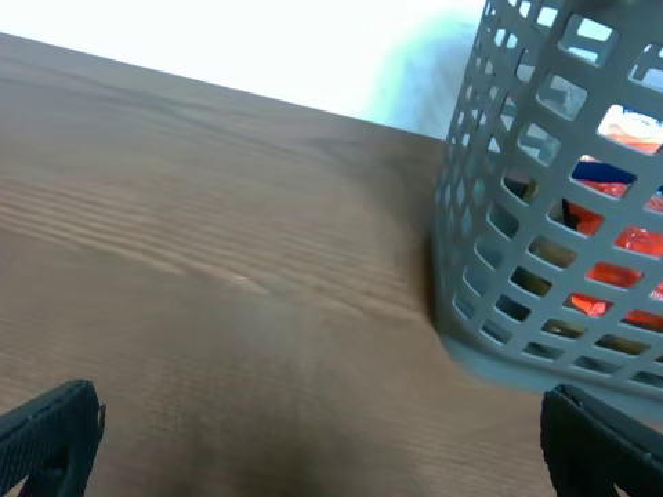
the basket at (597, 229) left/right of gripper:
Right
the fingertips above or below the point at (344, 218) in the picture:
Below
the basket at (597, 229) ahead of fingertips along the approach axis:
11.5cm
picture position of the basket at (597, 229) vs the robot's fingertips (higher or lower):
Higher
